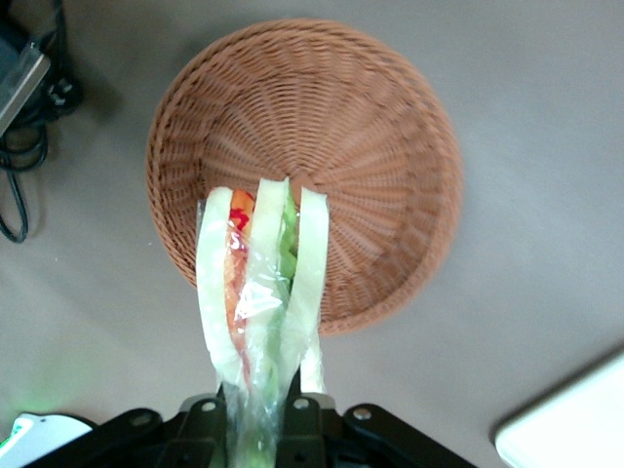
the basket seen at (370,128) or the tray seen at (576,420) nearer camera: the basket
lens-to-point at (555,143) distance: 35.0 cm
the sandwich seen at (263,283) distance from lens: 13.7 cm
